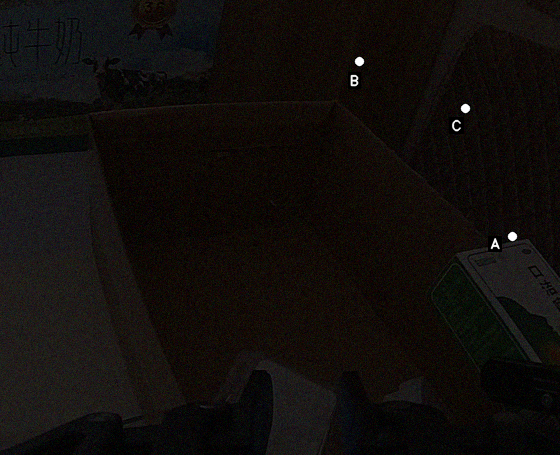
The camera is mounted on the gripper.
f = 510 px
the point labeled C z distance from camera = 76.5 cm
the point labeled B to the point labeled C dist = 19.0 cm
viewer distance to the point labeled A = 70.7 cm
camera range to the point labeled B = 80.3 cm
